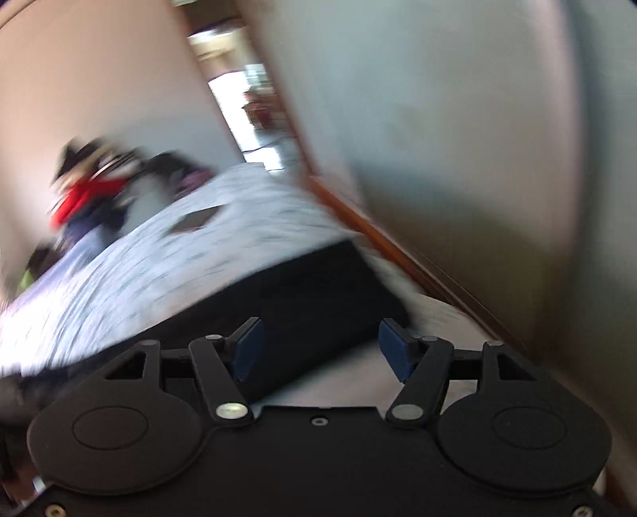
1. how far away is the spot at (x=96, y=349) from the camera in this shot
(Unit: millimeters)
316 millimeters
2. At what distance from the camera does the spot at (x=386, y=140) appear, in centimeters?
60.0 centimeters
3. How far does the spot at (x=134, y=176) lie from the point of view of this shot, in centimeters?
195.1 centimeters
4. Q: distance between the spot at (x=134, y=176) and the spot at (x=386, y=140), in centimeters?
216.0 centimeters
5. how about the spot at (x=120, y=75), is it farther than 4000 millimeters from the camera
no
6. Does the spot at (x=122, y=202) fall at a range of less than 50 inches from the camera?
no
